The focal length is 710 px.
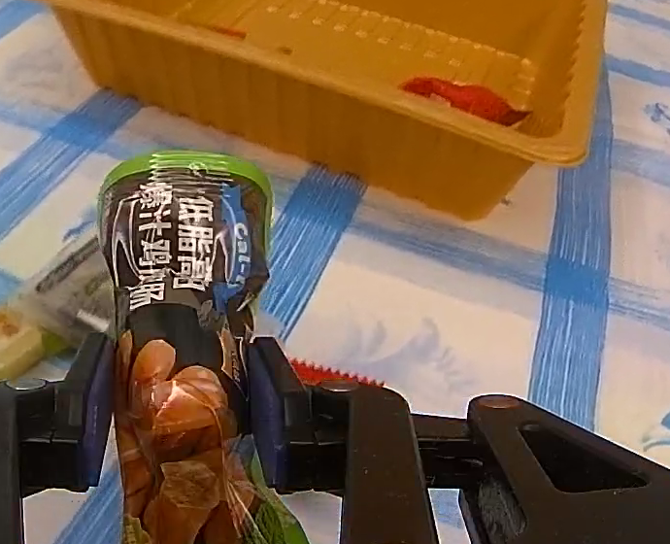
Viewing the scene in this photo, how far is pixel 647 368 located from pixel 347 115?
157 mm

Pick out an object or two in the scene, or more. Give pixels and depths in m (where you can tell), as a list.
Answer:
- red wrapper (457,98)
- tall green-edged snack pouch (183,286): 0.143 m
- orange tray (584,52): 0.308 m

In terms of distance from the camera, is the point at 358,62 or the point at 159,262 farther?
the point at 358,62

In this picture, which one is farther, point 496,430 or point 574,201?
point 574,201

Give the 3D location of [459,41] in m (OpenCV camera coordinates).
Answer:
(0.080, -0.137, 0.424)

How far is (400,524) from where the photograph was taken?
69 mm

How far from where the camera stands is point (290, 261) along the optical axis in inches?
11.06

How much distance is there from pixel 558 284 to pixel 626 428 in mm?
72

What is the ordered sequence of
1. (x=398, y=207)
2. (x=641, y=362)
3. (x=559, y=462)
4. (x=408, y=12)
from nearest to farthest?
(x=559, y=462) < (x=641, y=362) < (x=398, y=207) < (x=408, y=12)

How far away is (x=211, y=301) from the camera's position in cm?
14.3

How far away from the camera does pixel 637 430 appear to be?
24.2cm

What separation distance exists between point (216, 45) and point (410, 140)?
8.6cm

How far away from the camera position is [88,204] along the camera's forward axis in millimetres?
287

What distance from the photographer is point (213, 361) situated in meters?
0.130

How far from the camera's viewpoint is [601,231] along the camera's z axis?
1.051 feet

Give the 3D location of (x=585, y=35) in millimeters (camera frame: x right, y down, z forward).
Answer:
(123, -106, 319)

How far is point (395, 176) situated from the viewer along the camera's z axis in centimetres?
30.9
